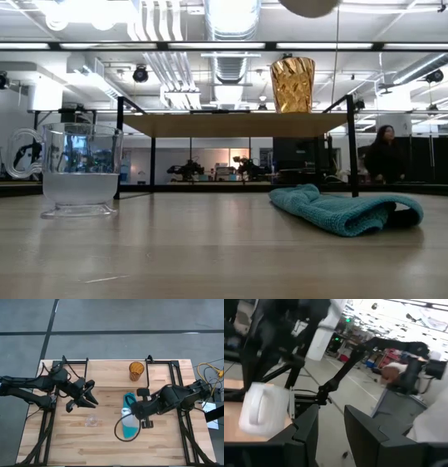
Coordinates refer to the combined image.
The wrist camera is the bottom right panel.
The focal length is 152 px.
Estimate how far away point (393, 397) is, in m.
1.296
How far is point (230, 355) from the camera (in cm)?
85.0
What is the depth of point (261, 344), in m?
0.265
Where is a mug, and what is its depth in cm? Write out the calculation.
Location: (263, 412)
Endpoints: (258, 434), (271, 383)
Apparent size = sqrt((271 - 258)^2 + (434 - 383)^2) = 53 px
Actual size: about 9.5 cm
Distance from the camera = focal length * actual size / apparent size = 152 * 9.5 / 53 = 27.2 cm
